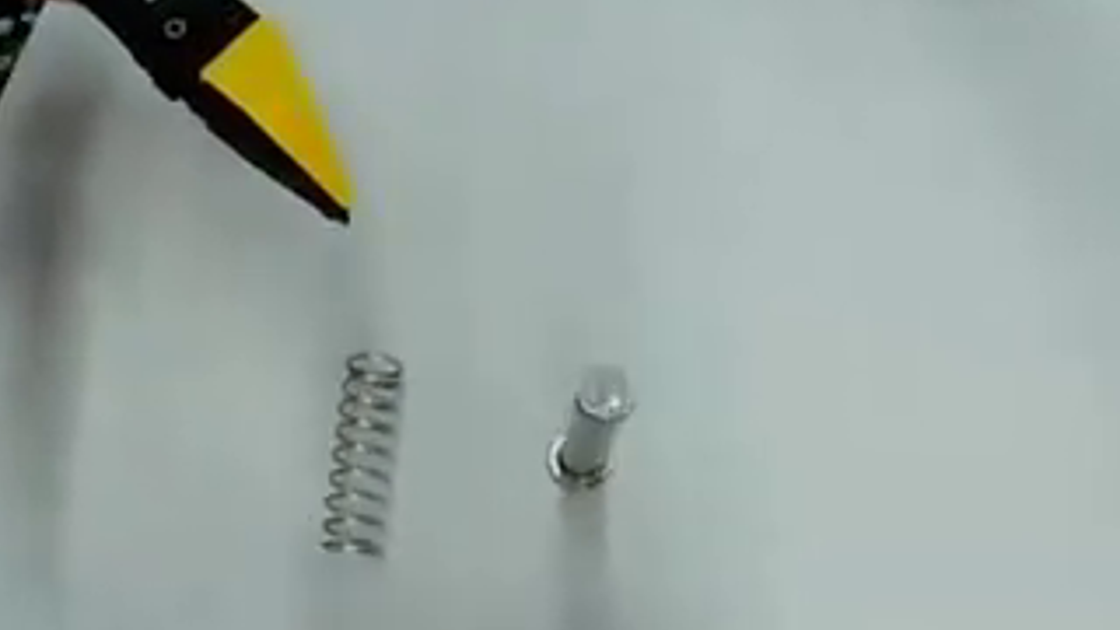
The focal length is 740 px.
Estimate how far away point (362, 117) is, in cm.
23.8
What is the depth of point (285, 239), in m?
0.217
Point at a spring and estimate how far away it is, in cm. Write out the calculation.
Position in the image: (365, 442)
Endpoints: (351, 550), (377, 356)
Size in the image = √((377 − 351)² + (550 − 356)²) = 196 px
Physical size ≈ 5.4 cm
Distance from the camera = focal length × physical size ÷ size in the image = 740 × 5.4 ÷ 196 = 20.4 cm
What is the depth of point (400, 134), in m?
0.235
